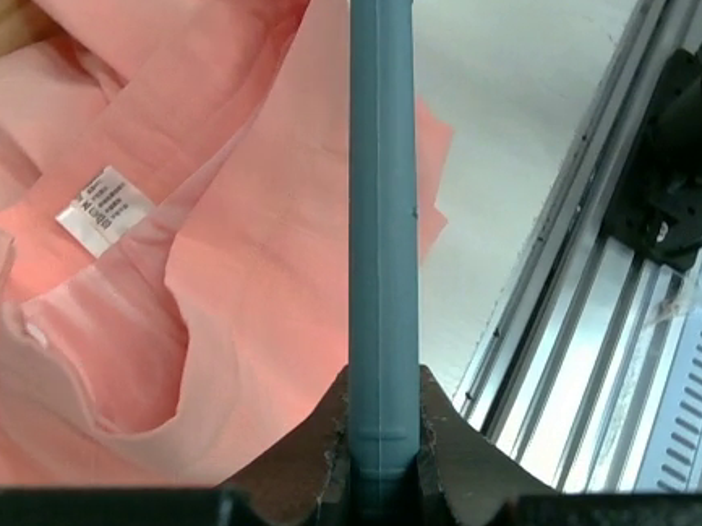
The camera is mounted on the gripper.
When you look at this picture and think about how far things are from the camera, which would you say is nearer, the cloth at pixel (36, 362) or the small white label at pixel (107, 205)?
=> The cloth.
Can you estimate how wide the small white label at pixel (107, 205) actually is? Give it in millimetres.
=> 37 mm.
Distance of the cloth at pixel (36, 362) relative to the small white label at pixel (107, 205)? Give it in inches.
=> 4.1 in.
